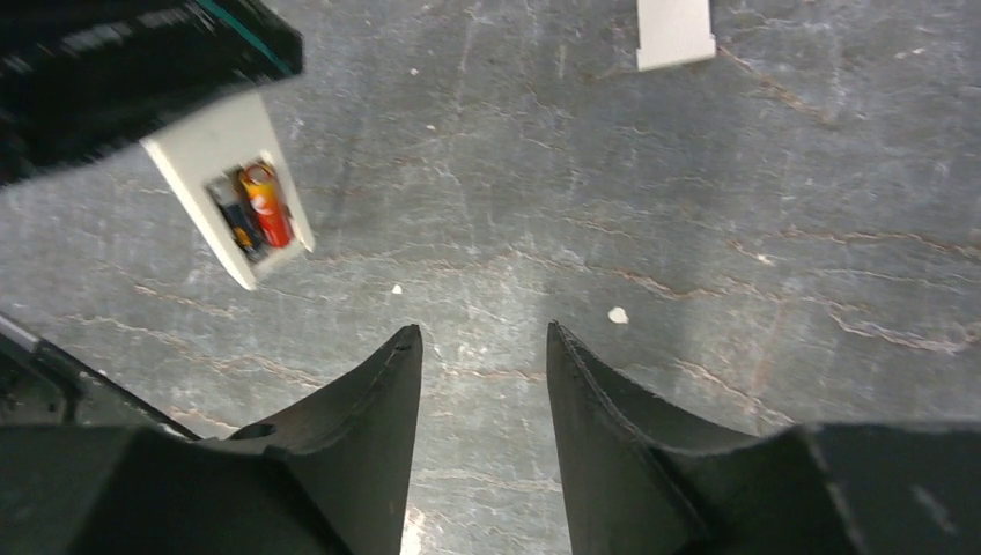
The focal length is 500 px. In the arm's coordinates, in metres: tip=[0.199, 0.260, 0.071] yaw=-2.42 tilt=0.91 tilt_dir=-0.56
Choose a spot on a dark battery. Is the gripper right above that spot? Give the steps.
Dark battery: pixel (222, 193)
Going straight down, the gripper lands at: (536, 316)
Offset right in the image: about -0.088 m
Offset up in the image: about 0.045 m
Image right, in the arm's axes = (cos(yaw), sin(yaw)) = (cos(-2.42), sin(-2.42)) = (-0.751, -0.661)
Image up, in the arm's axes = (-sin(yaw), cos(yaw)) = (0.661, -0.751)
Move = offset right * image right + offset up * image up = -0.088 * (-0.751, -0.661) + 0.045 * (0.661, -0.751) = (0.096, 0.024) m
Target = tip + move = (0.199, 0.260) + (0.096, 0.024) = (0.295, 0.284) m
Length of the move = sqrt(0.096^2 + 0.024^2) = 0.099 m
Lined up (within 0.02 m)? 0.099 >= 0.02, so no
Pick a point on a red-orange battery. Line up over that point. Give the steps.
Red-orange battery: pixel (257, 176)
Going straight down, the gripper lands at: (536, 316)
Offset right in the image: about -0.081 m
Offset up in the image: about 0.052 m
Image right, in the arm's axes = (cos(yaw), sin(yaw)) = (cos(-2.42), sin(-2.42)) = (-0.751, -0.661)
Image up, in the arm's axes = (-sin(yaw), cos(yaw)) = (0.661, -0.751)
Move = offset right * image right + offset up * image up = -0.081 * (-0.751, -0.661) + 0.052 * (0.661, -0.751) = (0.095, 0.014) m
Target = tip + move = (0.199, 0.260) + (0.095, 0.014) = (0.294, 0.274) m
Length of the move = sqrt(0.095^2 + 0.014^2) = 0.096 m
Lined up before moving (within 0.02 m)? 0.096 >= 0.02, so no
